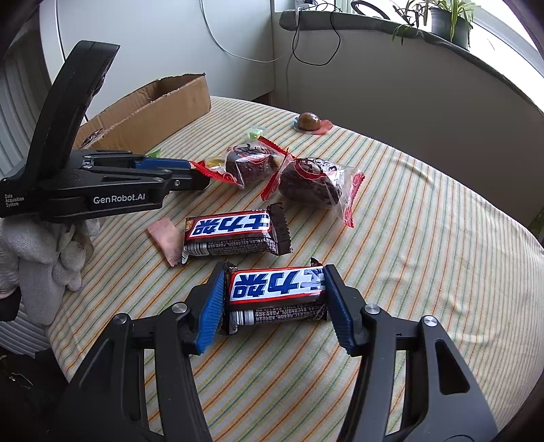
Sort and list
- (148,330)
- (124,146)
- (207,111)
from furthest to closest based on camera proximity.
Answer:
(207,111) → (124,146) → (148,330)

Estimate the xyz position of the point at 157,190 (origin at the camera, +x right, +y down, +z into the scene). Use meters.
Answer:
(-0.070, -0.015, 0.112)

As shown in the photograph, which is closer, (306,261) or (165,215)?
(306,261)

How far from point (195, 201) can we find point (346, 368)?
17.5 cm

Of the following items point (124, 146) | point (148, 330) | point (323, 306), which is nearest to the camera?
point (148, 330)

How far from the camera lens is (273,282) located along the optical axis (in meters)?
0.105

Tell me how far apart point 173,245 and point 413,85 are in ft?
2.065

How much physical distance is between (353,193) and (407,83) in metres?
0.506

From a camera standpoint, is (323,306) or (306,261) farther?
(306,261)

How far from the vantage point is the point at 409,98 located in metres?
0.417

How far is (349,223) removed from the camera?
0.141 m

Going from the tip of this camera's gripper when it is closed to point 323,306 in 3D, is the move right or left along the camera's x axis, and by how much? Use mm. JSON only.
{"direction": "right", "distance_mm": 26}

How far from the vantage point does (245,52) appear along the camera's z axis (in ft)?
1.633

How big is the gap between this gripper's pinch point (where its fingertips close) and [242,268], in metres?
0.024

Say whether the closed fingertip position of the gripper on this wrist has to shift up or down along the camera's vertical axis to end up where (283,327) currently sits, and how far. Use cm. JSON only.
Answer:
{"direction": "down", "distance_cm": 3.0}

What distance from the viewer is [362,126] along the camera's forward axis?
57.3 cm

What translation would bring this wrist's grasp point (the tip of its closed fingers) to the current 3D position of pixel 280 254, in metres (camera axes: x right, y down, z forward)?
(0.004, -0.011, 0.005)

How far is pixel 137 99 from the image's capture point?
0.300 m

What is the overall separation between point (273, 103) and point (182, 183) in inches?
27.80

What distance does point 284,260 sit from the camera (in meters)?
0.140

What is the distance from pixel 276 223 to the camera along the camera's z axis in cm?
14.6

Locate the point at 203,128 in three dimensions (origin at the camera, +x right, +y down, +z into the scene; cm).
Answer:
(-9.8, -12.1, 26.4)

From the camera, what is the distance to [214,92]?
1.656 ft

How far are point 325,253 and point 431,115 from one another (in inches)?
22.19

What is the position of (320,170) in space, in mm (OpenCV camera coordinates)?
(33, -31, 142)

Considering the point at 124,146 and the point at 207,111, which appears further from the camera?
the point at 207,111

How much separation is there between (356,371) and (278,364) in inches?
1.83
